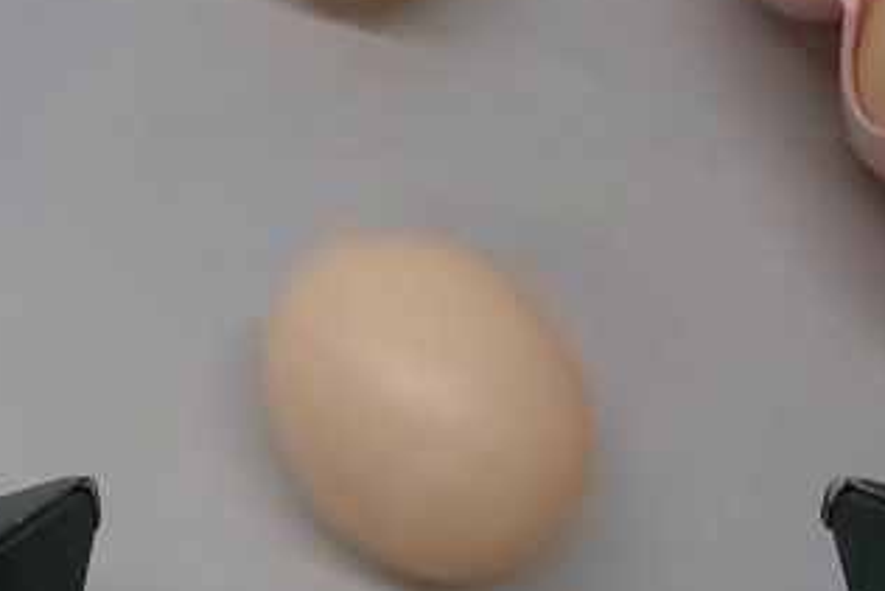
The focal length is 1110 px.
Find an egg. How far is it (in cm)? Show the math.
Pixel: (429, 410)
Edge pixels: (295, 277), (556, 538)
Size in the image = √((556 - 295)² + (538 - 277)²) = 369 px
True size ≈ 4.7 cm
Depth = focal length · true size / size in the image = 1110 · 4.7 / 369 = 14.1 cm
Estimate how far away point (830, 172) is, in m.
0.190
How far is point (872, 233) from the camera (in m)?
0.186
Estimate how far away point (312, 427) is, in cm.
13.6
